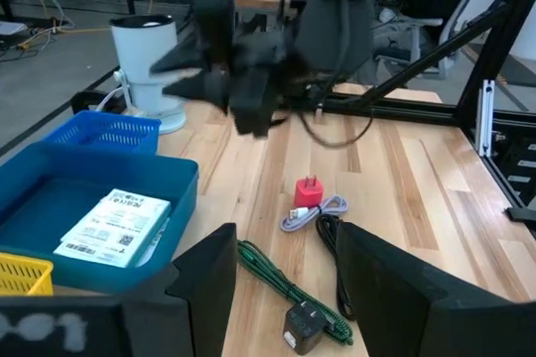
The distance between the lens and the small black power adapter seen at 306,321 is 0.300 metres.
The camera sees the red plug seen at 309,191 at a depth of 0.448 metres.
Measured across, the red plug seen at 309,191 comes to 0.037 metres.
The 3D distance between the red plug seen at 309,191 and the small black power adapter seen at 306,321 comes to 0.190 metres.
